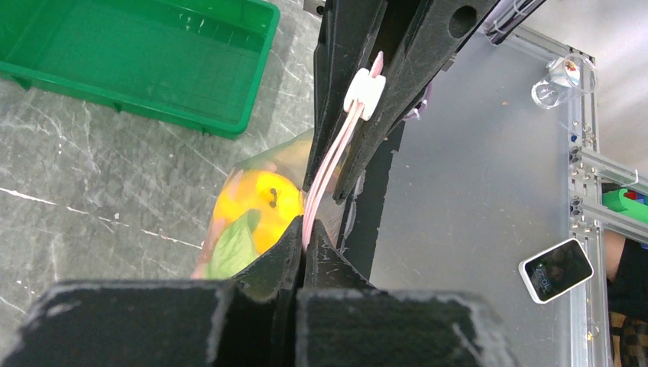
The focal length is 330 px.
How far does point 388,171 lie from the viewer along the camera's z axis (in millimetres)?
573

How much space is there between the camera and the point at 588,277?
1.976 feet

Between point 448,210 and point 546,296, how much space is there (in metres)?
0.223

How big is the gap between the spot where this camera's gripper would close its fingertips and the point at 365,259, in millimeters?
385

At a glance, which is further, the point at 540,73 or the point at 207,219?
the point at 540,73

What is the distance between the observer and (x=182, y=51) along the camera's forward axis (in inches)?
21.55

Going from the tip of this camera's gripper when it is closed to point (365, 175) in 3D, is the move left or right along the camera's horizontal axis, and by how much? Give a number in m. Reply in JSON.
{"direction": "right", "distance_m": 0.078}

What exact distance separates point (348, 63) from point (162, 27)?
56.1cm

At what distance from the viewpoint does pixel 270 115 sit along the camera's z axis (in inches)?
21.79

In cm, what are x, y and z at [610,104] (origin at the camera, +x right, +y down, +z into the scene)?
(95.7, -27.1, 108.7)

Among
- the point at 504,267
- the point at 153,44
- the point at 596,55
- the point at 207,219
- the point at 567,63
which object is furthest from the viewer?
the point at 596,55

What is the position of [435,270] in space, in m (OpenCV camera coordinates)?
(0.185, 0.139, 0.542)

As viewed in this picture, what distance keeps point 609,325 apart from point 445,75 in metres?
0.561

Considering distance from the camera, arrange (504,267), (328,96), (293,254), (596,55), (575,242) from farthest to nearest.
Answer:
(596,55) > (575,242) > (504,267) > (328,96) > (293,254)

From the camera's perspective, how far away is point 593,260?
0.632m

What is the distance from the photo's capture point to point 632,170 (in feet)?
2.324

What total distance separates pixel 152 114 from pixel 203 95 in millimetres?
89

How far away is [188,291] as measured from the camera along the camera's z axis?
0.034 meters

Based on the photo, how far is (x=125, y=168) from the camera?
47.2cm

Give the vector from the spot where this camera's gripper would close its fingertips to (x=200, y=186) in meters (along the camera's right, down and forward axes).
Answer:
(-0.177, -0.017, 0.342)

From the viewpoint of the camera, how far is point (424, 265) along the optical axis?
0.540 meters

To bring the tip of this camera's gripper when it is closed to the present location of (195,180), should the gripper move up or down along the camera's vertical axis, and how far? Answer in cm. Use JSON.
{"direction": "up", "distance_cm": 2.6}

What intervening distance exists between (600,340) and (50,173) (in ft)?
3.033

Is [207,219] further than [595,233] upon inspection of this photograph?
No

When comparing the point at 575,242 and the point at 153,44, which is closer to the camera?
the point at 153,44

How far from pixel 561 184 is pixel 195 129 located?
0.712 m

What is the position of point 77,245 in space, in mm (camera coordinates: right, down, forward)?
(-323, 79, 429)
